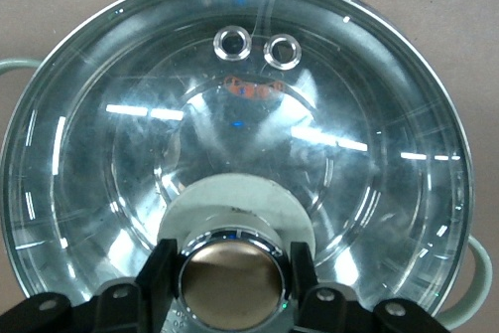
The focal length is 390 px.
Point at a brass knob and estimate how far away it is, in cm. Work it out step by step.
Pixel: (233, 279)
Edge pixels: (201, 247), (261, 322)
Apparent size = √((261 − 201)² + (322 − 247)²) = 96 px
Physical size ≈ 3.5 cm
Depth = focal length × physical size / apparent size = 390 × 3.5 / 96 = 14.2 cm
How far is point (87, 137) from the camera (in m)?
0.180
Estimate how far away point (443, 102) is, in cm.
16.9
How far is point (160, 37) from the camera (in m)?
0.168
